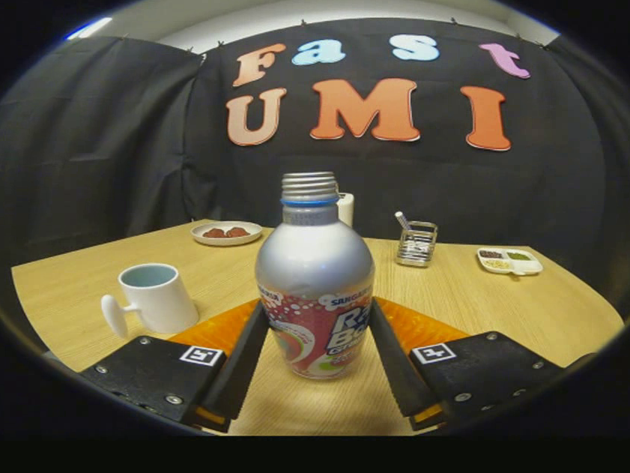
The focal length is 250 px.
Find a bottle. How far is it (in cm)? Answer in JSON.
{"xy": [315, 285], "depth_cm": 10.3}
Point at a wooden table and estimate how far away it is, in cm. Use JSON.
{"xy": [484, 303], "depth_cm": 32.5}
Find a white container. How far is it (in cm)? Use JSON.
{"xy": [346, 209], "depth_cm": 52.4}
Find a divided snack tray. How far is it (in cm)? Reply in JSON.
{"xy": [509, 259], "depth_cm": 48.0}
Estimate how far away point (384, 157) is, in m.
0.76
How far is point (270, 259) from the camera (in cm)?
11.2
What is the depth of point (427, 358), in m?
0.07
